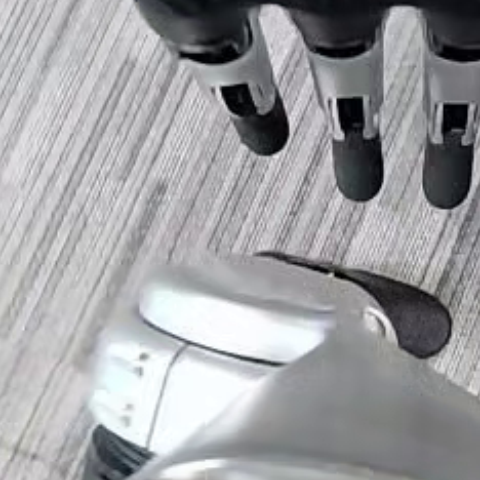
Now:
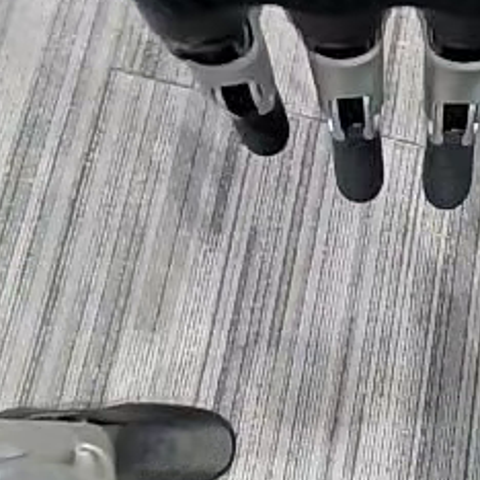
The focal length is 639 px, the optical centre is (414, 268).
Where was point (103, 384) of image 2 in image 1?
[345, 248]
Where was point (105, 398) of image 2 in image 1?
[346, 260]
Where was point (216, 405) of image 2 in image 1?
[436, 293]
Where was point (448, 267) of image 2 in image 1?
out of view
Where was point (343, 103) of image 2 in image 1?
on the gripper
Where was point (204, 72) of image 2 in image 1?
on the gripper
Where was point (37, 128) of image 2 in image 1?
out of view
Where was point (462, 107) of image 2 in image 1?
on the gripper
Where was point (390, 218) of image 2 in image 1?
out of view
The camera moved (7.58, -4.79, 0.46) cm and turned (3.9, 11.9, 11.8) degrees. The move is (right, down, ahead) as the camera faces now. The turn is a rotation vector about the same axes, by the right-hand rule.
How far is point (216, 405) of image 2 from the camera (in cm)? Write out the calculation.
Same point in image 1: (436, 293)
Lens distortion: small
With the camera's turn undone = (436, 293) rotated by (-3.9, -11.9, -11.8) degrees = (312, 346)
Parallax in x = 312 - 216 = 96 px
Pixels from centre = 312 - 414 = -102 px
Depth = (focal length * move right - pixels from centre * move ahead) / parallax = (639 * 7.58 - (-102) * 0.46) / 96 = (4843.62 - (-46.92)) / 96 = 4890.54 / 96 = 50.9 cm
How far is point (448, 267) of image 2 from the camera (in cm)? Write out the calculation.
Same point in image 1: out of view, so can't triangulate
Estimated depth: about 56.7 cm
